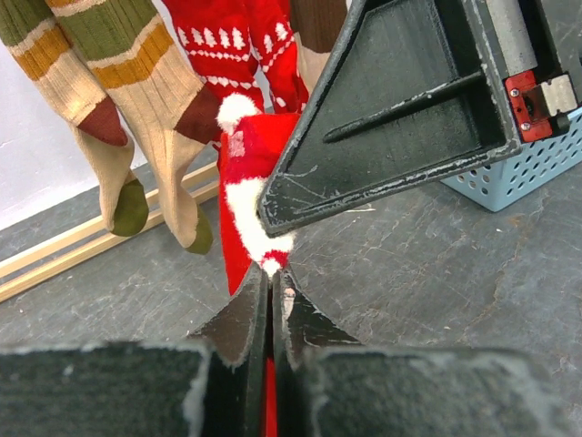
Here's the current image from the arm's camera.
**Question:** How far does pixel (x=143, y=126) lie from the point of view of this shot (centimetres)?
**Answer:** Pixel (x=143, y=126) lies at roughly 30.1 centimetres from the camera.

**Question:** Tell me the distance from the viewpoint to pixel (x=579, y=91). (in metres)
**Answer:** In this image, the depth of pixel (x=579, y=91) is roughly 0.104 metres.

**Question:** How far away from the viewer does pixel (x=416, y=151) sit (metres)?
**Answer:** Pixel (x=416, y=151) has a depth from the camera of 0.127 metres.

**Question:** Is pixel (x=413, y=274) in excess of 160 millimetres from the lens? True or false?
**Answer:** true

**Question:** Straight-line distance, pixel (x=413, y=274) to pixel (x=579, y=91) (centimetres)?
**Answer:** Between pixel (x=413, y=274) and pixel (x=579, y=91), the distance is 27.3 centimetres.

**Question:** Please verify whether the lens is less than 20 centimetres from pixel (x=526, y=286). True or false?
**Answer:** false

